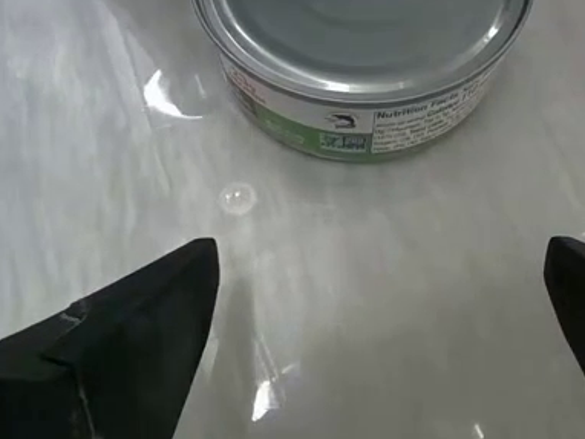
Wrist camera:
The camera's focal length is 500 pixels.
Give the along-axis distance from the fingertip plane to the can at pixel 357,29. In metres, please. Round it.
Looks like 0.03 m.
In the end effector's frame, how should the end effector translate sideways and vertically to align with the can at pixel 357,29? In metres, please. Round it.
It's 0.01 m left and 0.05 m up in the gripper's frame.
